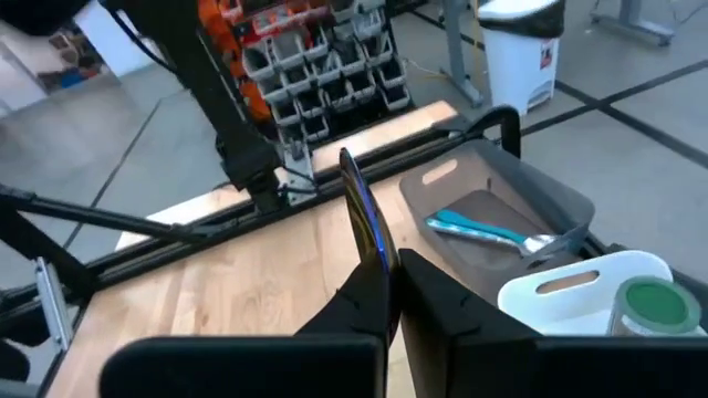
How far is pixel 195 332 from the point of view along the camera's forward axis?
1.627 feet

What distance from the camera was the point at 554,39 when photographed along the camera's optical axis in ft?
6.11

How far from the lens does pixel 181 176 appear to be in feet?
8.75

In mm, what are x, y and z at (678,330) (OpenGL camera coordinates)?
(207, -82, -227)

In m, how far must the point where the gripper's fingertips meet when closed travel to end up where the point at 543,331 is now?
0.32

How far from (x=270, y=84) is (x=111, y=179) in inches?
73.91

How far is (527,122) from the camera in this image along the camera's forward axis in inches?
80.61

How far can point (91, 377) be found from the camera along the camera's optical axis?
0.49 metres

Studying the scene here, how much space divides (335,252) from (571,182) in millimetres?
1489

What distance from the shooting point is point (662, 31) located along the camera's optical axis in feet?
7.27

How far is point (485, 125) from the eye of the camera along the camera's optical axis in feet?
1.96

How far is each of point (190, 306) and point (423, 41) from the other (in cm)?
343.7

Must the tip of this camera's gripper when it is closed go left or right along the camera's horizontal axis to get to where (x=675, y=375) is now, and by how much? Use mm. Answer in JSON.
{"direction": "right", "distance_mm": 21}

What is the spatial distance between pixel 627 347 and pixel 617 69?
2.77m

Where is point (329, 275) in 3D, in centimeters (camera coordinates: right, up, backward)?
(-3.7, -10.3, -49.8)

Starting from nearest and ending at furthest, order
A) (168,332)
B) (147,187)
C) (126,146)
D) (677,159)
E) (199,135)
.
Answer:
1. (168,332)
2. (677,159)
3. (147,187)
4. (199,135)
5. (126,146)

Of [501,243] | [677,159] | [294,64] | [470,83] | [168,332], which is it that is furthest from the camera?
[470,83]

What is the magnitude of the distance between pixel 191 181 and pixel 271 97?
91.9cm

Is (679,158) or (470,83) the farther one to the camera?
(470,83)

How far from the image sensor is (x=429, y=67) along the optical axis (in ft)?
9.55

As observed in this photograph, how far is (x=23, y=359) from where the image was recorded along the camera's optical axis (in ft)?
3.53

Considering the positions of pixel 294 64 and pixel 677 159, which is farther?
pixel 294 64

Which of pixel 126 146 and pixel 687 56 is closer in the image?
pixel 687 56

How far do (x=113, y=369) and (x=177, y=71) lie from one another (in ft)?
1.51

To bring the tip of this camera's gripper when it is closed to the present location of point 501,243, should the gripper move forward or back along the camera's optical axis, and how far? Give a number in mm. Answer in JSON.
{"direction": "forward", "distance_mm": 331}

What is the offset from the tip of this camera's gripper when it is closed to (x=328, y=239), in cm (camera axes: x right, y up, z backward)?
(-5.3, -4.0, -44.4)

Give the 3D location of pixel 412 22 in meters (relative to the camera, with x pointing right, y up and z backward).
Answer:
(0.623, 1.977, -3.925)
